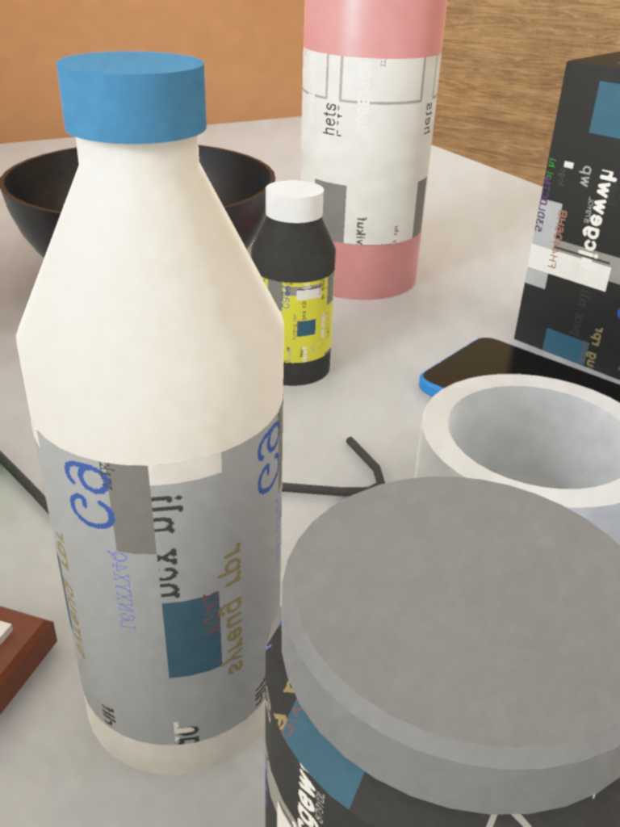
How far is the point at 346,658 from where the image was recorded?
0.397 feet

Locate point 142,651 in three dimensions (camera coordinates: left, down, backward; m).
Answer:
(0.045, 0.064, -0.211)

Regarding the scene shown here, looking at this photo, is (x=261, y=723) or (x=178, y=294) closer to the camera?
(x=178, y=294)

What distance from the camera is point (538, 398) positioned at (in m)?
0.36

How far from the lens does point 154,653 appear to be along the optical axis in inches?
8.32

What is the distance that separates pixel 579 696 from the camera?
116 mm

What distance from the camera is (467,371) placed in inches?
17.59

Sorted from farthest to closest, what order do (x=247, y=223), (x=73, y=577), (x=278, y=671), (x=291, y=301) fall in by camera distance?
(x=247, y=223), (x=291, y=301), (x=73, y=577), (x=278, y=671)

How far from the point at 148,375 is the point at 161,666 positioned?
91 millimetres

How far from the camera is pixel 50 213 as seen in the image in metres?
0.46

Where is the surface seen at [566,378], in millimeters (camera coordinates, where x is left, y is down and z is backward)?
(-146, -20, -443)

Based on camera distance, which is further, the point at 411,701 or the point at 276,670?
the point at 276,670

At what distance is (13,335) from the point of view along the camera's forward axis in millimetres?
484

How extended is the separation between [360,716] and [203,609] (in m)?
0.10

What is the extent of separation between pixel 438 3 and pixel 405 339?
0.20 metres

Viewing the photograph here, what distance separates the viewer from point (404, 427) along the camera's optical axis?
41.0cm

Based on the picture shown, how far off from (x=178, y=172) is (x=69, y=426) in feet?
0.20
